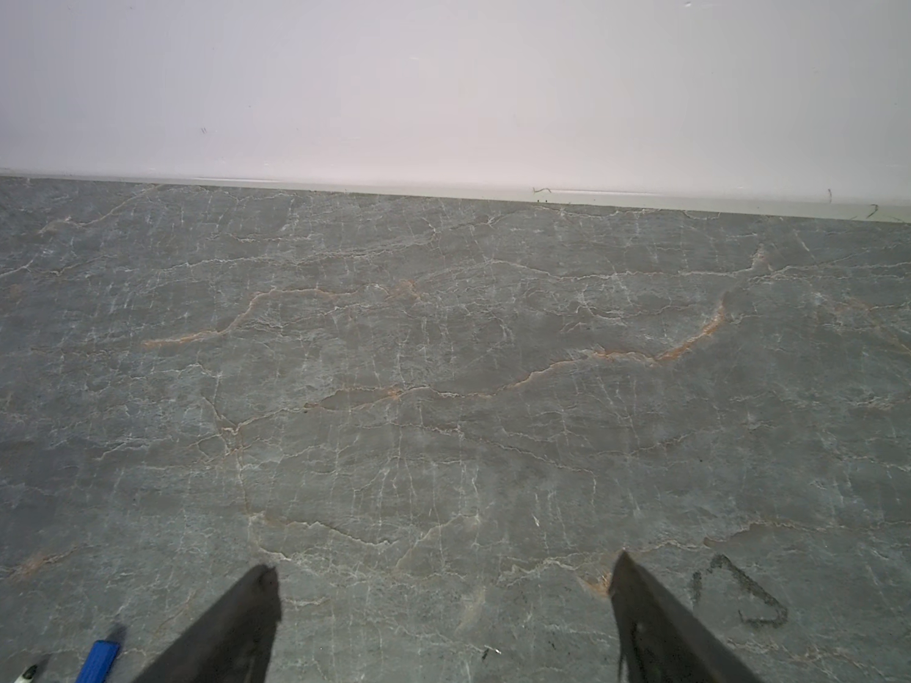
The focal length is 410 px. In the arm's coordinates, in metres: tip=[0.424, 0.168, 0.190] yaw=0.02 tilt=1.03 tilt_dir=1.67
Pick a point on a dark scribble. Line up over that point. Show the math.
Dark scribble: pixel (742, 596)
Spot straight below the gripper: (478, 611)
Offset right in the picture ≈ 0.149 m
Offset up in the picture ≈ 0.006 m
Picture right, in the arm's axes = (cos(yaw), sin(yaw)) = (cos(0.02), sin(0.02)) = (1.000, 0.020)
Picture up, in the arm's axes = (-sin(yaw), cos(yaw)) = (-0.020, 1.000)
Move = offset right · picture right + offset up · picture up = 0.149 · (1.000, 0.020) + 0.006 · (-0.020, 1.000) = (0.149, 0.009) m
Target = tip + move = (0.424, 0.168) + (0.149, 0.009) = (0.573, 0.177) m
Distance to move = √(0.149² + 0.009²) = 0.149 m
Lined up to begin with (within 0.02 m)? 0.149 ≥ 0.02, so no
